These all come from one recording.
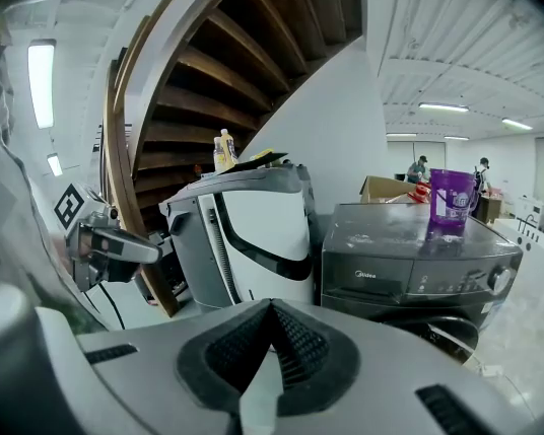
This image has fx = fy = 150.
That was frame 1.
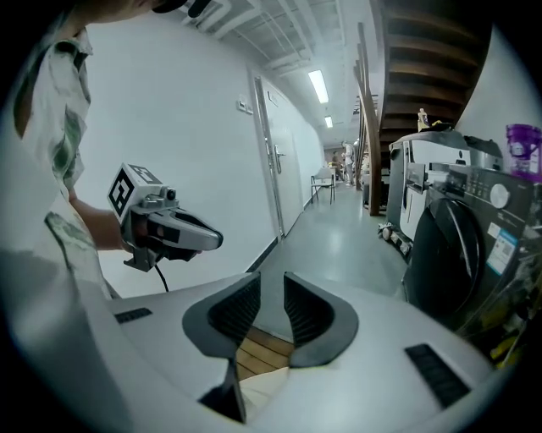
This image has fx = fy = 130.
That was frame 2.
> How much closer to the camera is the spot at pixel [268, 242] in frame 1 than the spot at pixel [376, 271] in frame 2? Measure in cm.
29.6
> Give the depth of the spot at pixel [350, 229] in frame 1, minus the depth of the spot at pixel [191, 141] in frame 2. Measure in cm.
-22.4
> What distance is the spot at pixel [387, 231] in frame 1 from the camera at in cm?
37.8
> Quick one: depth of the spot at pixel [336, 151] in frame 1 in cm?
150.5
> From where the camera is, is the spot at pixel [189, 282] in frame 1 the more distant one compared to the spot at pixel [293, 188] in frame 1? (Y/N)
Y.
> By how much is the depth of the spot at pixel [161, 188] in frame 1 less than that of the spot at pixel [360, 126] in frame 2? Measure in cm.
61.2
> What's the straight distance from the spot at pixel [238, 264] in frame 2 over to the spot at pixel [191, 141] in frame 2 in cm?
100.3
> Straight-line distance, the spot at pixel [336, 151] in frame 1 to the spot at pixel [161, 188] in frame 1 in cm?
188.9
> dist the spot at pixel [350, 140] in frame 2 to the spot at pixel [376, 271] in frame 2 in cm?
441.3
